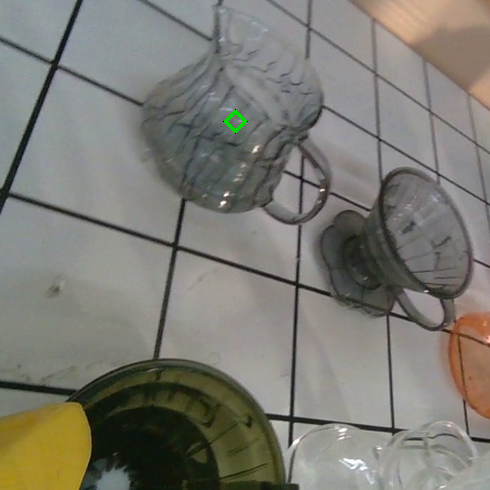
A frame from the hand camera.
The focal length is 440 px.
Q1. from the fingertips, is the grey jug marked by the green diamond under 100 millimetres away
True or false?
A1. false

